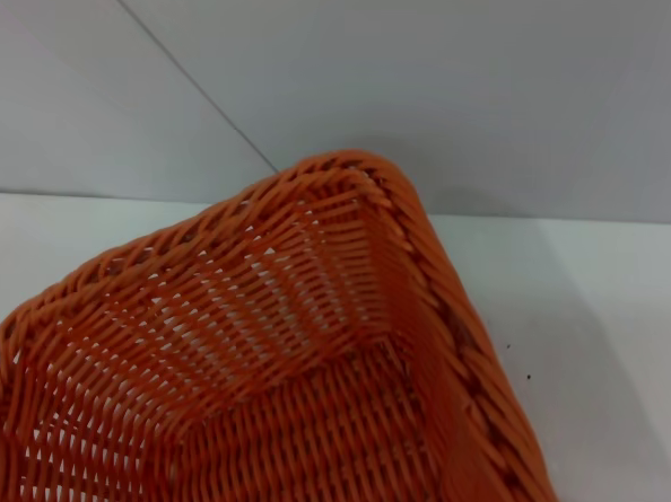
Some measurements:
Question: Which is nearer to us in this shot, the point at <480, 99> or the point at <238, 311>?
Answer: The point at <480, 99>.

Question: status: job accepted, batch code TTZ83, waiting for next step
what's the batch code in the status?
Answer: TTZ83

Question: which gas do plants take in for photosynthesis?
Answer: carbon dioxide

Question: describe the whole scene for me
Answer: an orange woven basket with a braided rim fills the lower left of the view, and no items can be seen inside it. it rests on a white surface with a couple of tiny dark specks on the right. behind it is a plain pale grey backdrop with a thin diagonal seam.

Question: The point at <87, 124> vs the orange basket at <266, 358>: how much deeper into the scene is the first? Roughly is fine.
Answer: ~6 cm.

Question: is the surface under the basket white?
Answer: yes, it's white

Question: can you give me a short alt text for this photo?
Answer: an empty-looking orange woven basket sits on a white surface.

